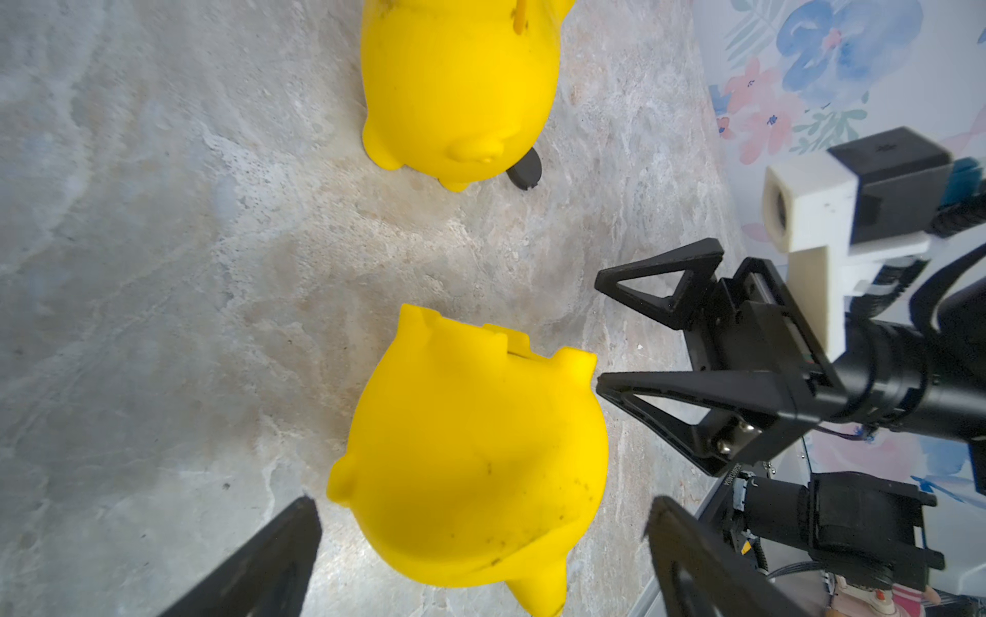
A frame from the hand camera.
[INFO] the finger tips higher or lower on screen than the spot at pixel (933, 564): Higher.
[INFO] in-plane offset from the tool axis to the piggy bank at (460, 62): 1.0 centimetres left, then 11.0 centimetres up.
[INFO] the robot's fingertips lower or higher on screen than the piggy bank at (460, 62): Lower.
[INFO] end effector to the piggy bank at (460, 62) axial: 10.5 centimetres.
